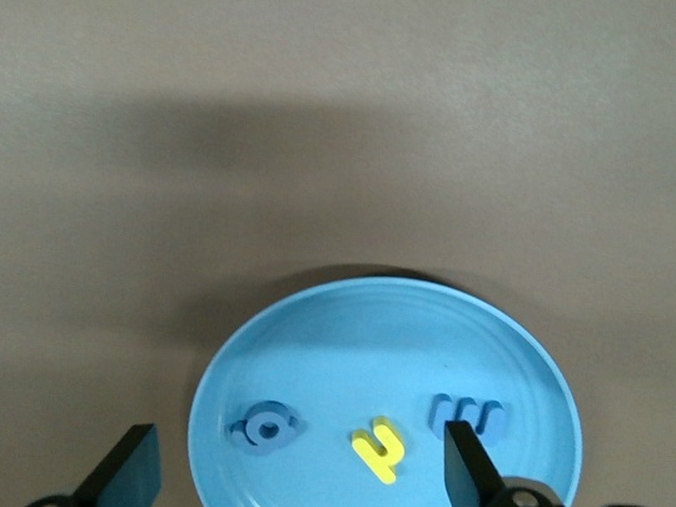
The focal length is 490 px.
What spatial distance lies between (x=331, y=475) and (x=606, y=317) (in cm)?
17.0

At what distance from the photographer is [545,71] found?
21.4 centimetres

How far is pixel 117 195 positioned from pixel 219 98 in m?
0.07

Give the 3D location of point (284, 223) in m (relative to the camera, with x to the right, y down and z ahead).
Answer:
(-0.026, -0.015, 0.239)

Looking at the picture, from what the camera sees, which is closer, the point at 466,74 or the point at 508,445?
the point at 466,74

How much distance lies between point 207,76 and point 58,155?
8.6 centimetres

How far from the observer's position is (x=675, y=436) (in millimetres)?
257

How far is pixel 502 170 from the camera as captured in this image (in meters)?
0.23

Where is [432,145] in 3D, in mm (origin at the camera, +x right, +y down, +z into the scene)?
(44, -50, 226)

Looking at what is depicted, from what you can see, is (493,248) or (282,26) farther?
(493,248)

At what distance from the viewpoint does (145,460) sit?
0.454ft

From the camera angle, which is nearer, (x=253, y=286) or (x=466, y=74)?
(x=466, y=74)

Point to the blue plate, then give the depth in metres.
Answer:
(307, 339), 0.251 metres

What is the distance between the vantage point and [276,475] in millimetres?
273

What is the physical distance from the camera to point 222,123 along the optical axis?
0.23 metres

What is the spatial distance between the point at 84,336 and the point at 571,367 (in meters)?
0.26

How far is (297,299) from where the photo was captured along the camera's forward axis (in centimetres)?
22.2

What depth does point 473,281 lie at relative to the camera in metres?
0.24
